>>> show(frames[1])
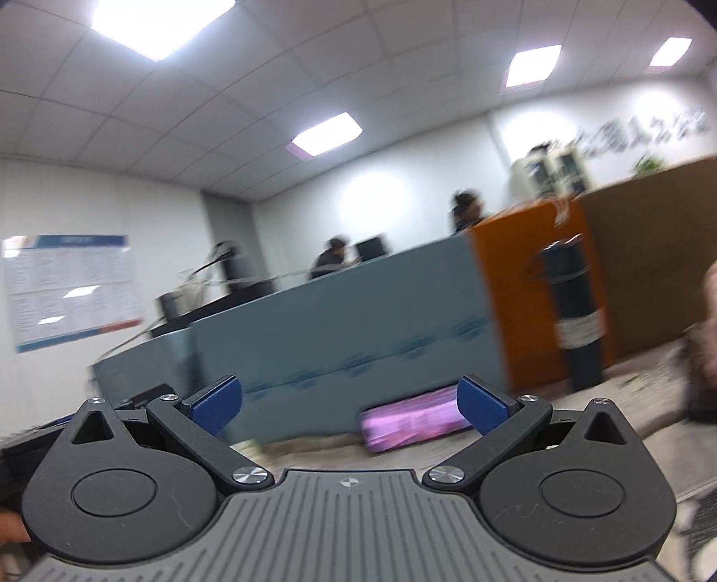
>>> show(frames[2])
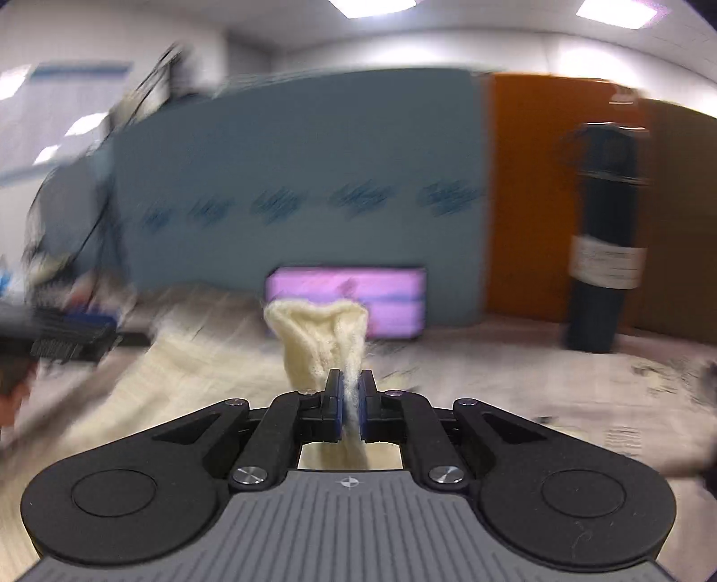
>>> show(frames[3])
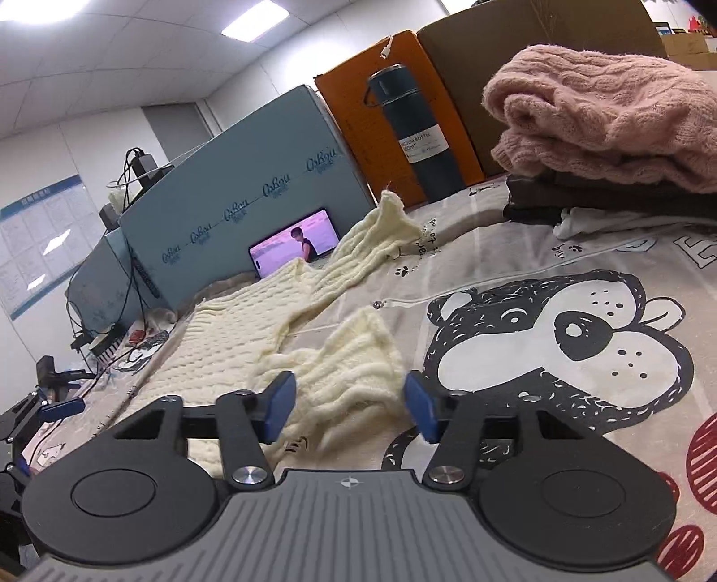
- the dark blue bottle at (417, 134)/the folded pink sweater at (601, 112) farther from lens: The dark blue bottle
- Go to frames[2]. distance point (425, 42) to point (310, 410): 413 cm
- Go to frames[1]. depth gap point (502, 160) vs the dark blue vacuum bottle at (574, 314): 300 cm
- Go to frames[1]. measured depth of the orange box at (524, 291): 44 cm
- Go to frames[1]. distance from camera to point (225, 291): 58 cm
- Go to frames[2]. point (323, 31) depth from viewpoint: 292 cm
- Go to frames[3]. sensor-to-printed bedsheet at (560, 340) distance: 15 cm
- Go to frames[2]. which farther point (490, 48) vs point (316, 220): Point (490, 48)
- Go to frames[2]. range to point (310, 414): 9 cm
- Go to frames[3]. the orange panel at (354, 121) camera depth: 49 cm
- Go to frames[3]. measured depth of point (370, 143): 51 cm
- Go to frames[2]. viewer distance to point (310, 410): 9 cm
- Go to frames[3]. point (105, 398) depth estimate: 45 cm
